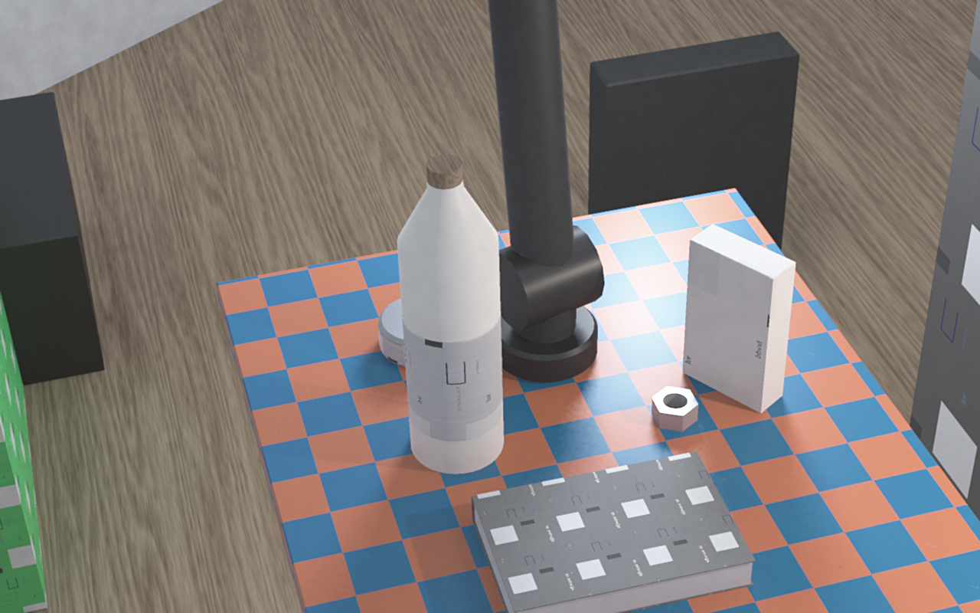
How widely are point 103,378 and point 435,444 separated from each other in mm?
1736

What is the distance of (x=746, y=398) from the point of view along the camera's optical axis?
5.482 feet

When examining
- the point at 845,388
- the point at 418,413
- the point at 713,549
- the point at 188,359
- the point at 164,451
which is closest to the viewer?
the point at 713,549

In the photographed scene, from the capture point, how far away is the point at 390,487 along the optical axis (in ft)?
5.242

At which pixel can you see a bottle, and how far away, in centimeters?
[452, 325], 150.6 centimeters

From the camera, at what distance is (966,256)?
2073 millimetres

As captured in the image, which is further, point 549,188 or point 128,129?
point 128,129

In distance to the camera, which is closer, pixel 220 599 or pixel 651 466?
pixel 651 466

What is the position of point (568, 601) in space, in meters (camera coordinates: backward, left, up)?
(-1.441, -0.065, -0.244)

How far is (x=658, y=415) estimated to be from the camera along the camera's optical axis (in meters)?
1.651

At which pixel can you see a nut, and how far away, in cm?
(674, 408), 167.6 cm

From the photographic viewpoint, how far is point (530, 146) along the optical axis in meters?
1.589

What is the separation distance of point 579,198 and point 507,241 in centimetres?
174.4

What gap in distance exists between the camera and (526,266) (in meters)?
1.650

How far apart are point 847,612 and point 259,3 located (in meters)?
3.216

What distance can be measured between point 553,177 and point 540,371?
0.204m

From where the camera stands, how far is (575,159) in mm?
3759

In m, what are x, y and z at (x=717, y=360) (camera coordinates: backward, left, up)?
(-1.675, -0.220, -0.052)

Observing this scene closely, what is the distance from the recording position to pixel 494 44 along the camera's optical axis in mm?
1556
